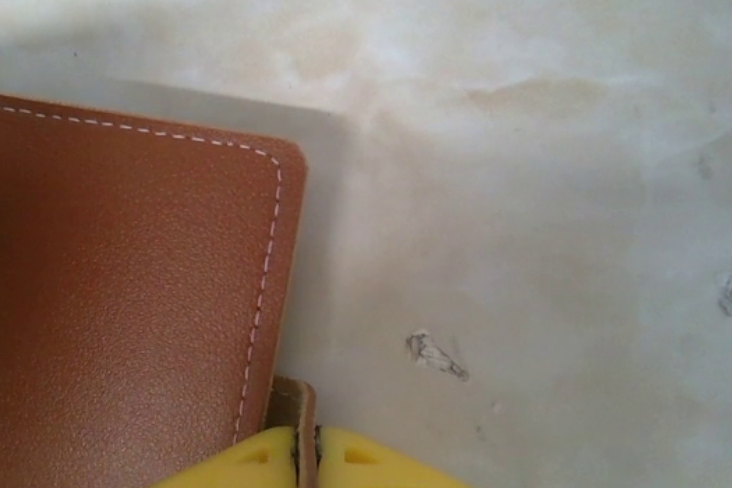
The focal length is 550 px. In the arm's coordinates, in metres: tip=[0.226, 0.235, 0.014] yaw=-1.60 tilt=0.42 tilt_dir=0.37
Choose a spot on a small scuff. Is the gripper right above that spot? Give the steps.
Small scuff: pixel (434, 354)
Spot straight below the gripper: (313, 446)
Error right in the image: about 0.022 m
Error up in the image: about 0.017 m
Image right, in the arm's axes = (cos(yaw), sin(yaw)) = (cos(-1.60), sin(-1.60)) = (-0.029, -1.000)
Image up, in the arm's axes = (-sin(yaw), cos(yaw)) = (1.000, -0.029)
Move = error right * image right + error up * image up = 0.022 * (-0.029, -1.000) + 0.017 * (1.000, -0.029) = (0.016, -0.022) m
Goal = tip + move = (0.226, 0.235) + (0.016, -0.022) = (0.242, 0.213) m
Length of the move = sqrt(0.016^2 + (-0.022)^2) = 0.027 m
Lined up (within 0.02 m)? 0.027 >= 0.02, so no
